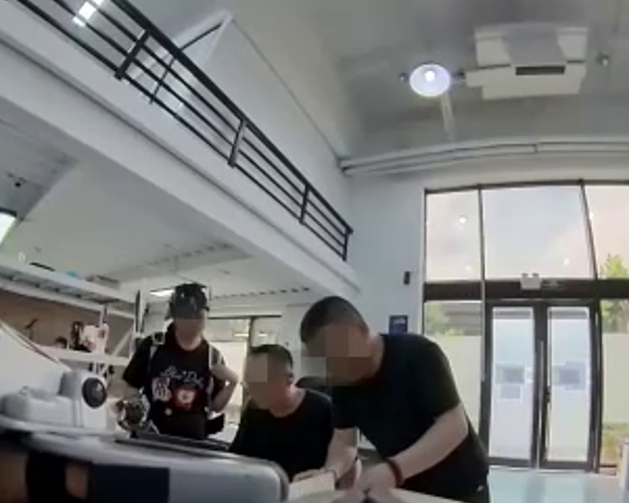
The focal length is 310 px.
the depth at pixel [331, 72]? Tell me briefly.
The distance from the camera to pixel [331, 72] is 450.9cm.
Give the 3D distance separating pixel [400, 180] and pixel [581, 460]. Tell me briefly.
Measured in 3D, the distance from pixel [400, 180] to pixel [581, 460] is 471.8cm.
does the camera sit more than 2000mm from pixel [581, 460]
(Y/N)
Y
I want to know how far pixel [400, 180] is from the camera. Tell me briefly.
Pixel [400, 180] lies at roughly 490.5cm from the camera.
